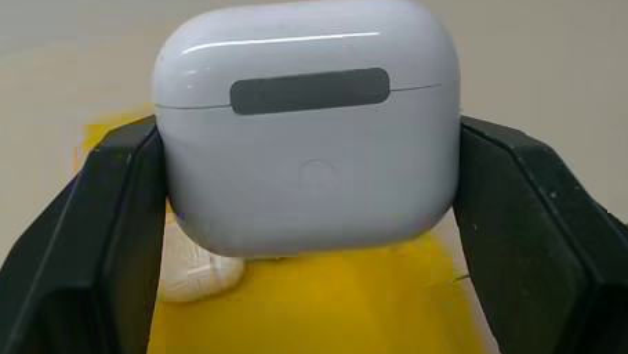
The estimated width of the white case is 4.8 centimetres.
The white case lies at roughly 8.5 centimetres from the camera.
